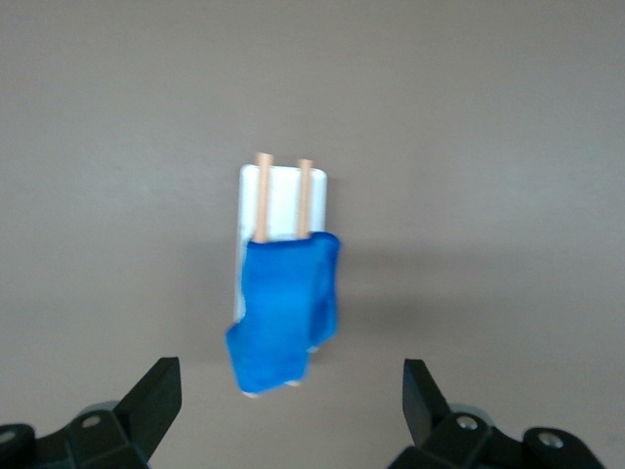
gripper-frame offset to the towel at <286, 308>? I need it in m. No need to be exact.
left 0.02 m, down 0.03 m, forward 0.22 m

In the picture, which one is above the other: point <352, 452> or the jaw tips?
the jaw tips

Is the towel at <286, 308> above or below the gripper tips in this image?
above

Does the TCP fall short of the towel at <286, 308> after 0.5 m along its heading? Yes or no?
no

